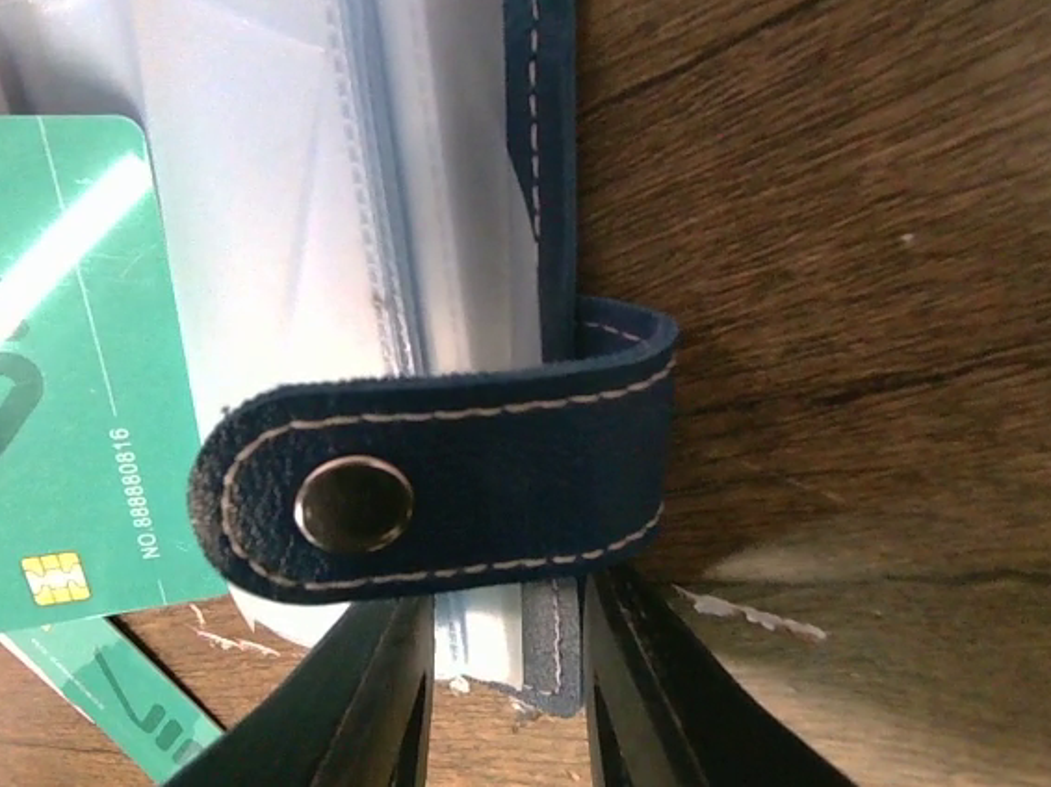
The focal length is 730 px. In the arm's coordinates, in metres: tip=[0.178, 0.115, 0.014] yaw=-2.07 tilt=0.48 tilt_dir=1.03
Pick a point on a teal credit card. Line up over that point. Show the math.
Teal credit card: pixel (41, 303)
Spot straight below the gripper: (509, 602)
Gap right in the picture ≈ -0.063 m
Gap up in the picture ≈ 0.036 m
Picture right, in the arm's axes = (cos(yaw), sin(yaw)) = (cos(-2.07), sin(-2.07)) = (-0.479, -0.878)
Picture up, in the arm's axes = (-sin(yaw), cos(yaw)) = (0.878, -0.479)
Move = gap right × picture right + gap up × picture up = -0.063 × (-0.479, -0.878) + 0.036 × (0.878, -0.479) = (0.062, 0.038) m
Target = tip + move = (0.178, 0.115) + (0.062, 0.038) = (0.240, 0.153) m
Distance to move = √(0.062² + 0.038²) = 0.073 m
Lined up already (within 0.02 m)? 0.073 ≥ 0.02, so no
